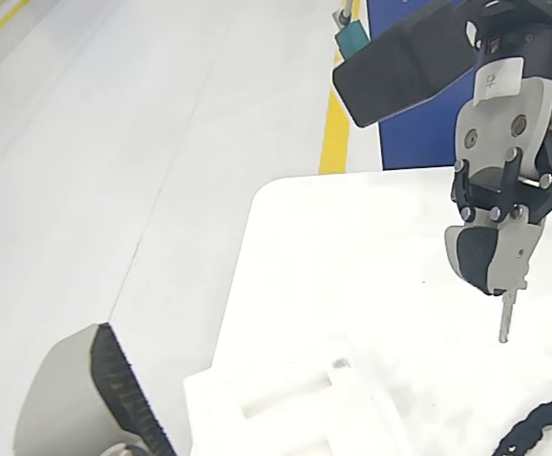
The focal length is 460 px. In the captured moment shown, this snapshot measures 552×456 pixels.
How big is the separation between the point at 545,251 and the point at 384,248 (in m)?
0.21

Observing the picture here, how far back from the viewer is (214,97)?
2.34m

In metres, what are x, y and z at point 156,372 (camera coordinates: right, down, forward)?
(-0.346, 0.406, 1.335)

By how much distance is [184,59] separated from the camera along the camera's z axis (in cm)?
269.9

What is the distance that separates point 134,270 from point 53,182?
2.480ft

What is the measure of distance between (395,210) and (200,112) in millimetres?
1747

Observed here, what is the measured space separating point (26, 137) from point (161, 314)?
1.48m

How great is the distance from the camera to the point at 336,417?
43.4 cm

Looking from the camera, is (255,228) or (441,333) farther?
(255,228)

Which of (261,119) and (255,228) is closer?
(255,228)

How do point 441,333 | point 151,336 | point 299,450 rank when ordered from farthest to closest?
point 151,336 → point 441,333 → point 299,450

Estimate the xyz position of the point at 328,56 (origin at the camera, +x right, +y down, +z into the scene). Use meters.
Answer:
(0.256, -0.801, 2.396)

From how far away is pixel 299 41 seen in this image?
100.62 inches

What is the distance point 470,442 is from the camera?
15.92 inches

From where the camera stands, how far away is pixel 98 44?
10.199 ft

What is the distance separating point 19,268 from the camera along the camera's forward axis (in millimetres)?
1831

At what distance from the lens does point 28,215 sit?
205.3 cm

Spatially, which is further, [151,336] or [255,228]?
[151,336]

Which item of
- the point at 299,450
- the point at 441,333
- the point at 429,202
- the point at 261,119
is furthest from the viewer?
the point at 261,119

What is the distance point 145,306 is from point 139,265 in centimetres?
19.2

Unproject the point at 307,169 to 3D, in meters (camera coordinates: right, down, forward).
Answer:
(0.119, -0.215, 1.822)

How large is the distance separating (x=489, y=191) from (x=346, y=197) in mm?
454

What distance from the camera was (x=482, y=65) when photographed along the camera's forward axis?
0.28 meters
